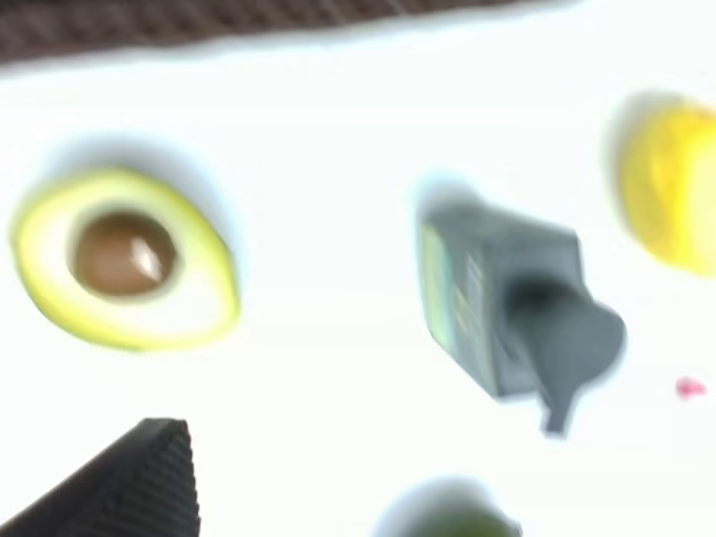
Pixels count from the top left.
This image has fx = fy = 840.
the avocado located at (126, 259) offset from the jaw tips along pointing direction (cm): 17.3
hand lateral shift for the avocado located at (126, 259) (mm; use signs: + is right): -115
